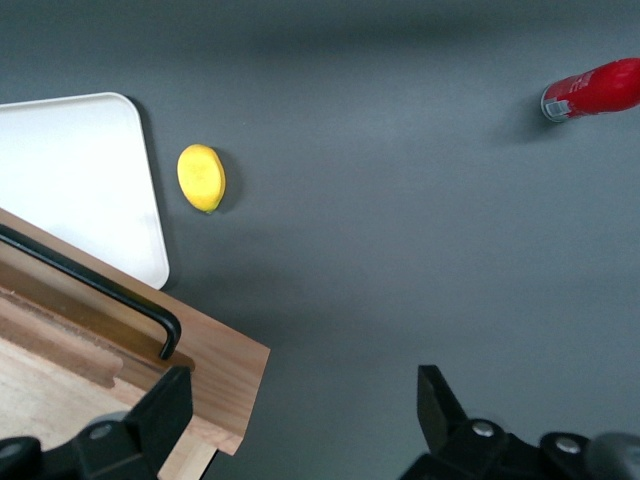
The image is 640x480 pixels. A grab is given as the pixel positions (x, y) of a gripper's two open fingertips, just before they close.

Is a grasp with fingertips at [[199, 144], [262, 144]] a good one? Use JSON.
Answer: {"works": false, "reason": "finger_hits_object"}

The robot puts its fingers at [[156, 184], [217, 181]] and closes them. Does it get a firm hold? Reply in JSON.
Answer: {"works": false, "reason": "finger_hits_object"}

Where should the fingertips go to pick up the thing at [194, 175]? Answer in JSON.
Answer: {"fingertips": [[175, 181], [237, 178]]}

